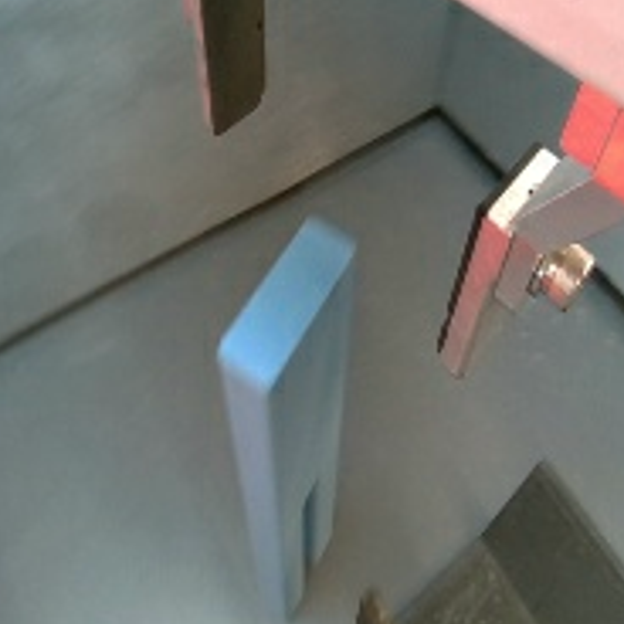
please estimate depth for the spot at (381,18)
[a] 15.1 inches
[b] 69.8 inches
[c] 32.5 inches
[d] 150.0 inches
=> a
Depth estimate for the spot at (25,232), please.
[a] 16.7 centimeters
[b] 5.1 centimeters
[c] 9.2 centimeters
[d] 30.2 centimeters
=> d
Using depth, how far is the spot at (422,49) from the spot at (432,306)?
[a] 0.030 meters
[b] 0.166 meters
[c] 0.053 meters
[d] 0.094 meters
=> b
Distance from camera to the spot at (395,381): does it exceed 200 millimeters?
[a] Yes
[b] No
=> a
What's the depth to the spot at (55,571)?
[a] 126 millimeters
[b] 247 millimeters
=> b
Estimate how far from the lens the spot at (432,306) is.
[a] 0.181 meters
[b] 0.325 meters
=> b
